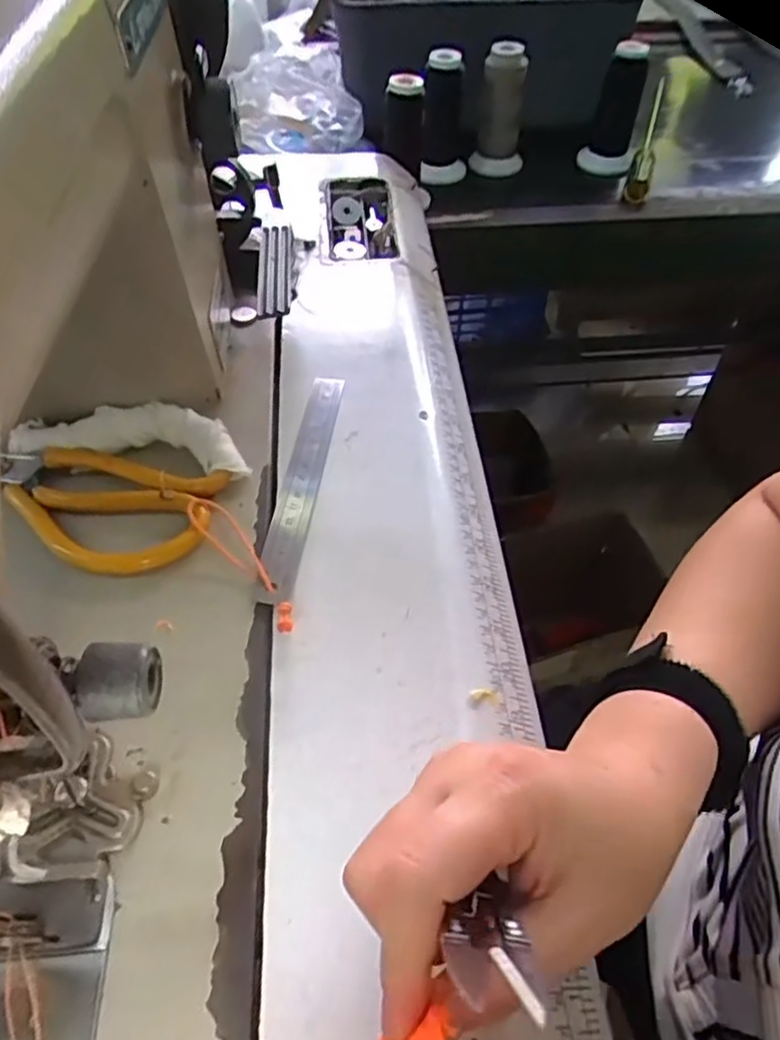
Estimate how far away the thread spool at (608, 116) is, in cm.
76.1
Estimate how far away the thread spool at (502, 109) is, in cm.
76.0
